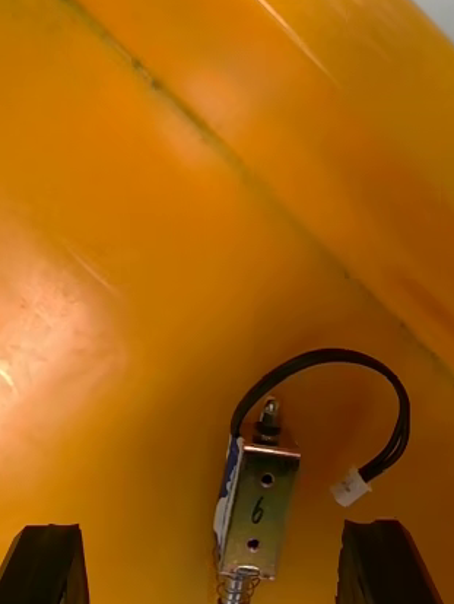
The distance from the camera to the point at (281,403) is 0.143 meters.
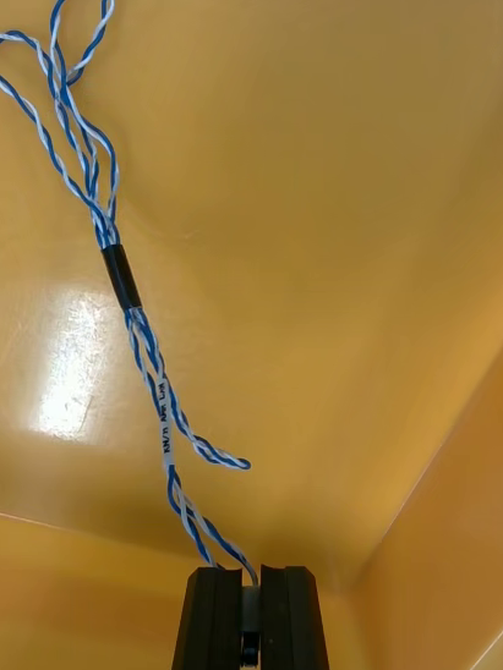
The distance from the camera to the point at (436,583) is 0.179 meters.
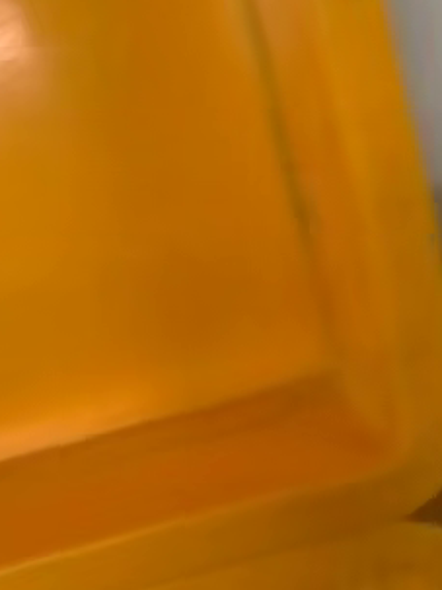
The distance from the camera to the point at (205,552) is 0.181 meters.
